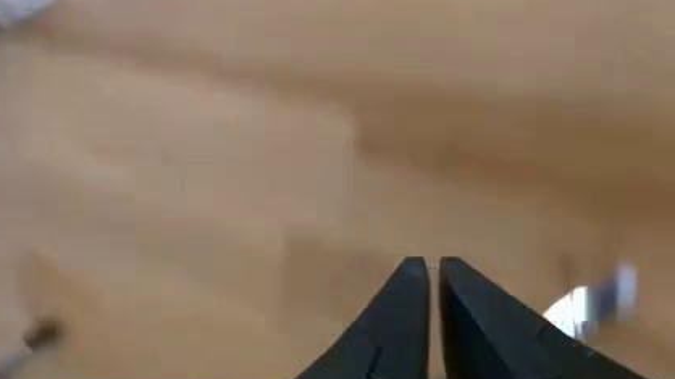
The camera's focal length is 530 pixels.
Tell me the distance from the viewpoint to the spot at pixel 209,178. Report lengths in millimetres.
The camera sees the spot at pixel 209,178 at a depth of 203 mm.
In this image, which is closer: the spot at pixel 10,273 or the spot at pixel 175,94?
Comparing the spot at pixel 10,273 with the spot at pixel 175,94, the nearer to the camera is the spot at pixel 175,94.
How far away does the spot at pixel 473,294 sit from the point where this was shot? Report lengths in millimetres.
The spot at pixel 473,294 is at a depth of 85 mm.
